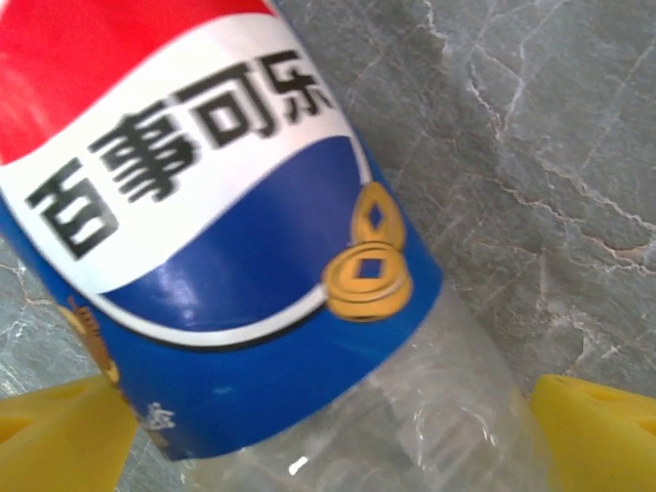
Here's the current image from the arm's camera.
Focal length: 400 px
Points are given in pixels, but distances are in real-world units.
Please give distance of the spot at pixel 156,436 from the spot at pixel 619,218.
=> Close to 0.116m.
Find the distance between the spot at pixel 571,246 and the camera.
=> It's roughly 0.105m from the lens.
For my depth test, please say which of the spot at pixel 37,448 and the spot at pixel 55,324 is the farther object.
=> The spot at pixel 55,324 is the more distant one.
